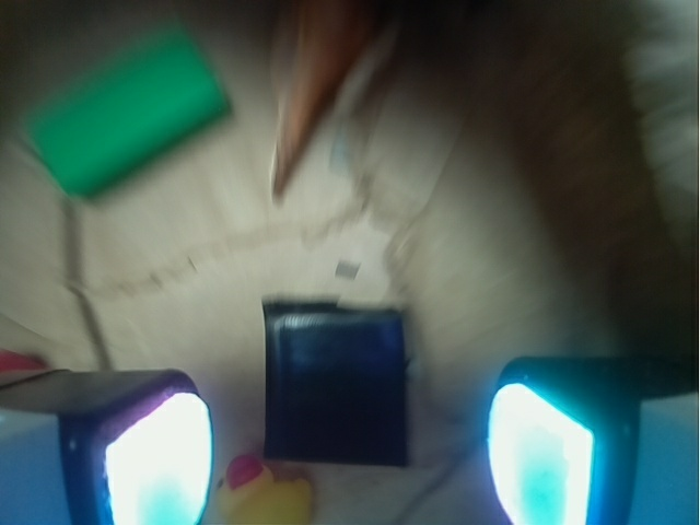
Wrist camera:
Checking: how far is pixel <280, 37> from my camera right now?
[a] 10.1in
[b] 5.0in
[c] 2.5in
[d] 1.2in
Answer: b
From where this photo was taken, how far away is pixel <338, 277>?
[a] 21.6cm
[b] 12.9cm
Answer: b
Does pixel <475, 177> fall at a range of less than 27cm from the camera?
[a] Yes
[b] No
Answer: a
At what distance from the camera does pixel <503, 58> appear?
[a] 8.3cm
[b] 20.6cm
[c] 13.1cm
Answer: c
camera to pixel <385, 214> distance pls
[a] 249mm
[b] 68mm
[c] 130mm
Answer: c
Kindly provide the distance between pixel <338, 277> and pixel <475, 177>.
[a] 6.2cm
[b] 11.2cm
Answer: a
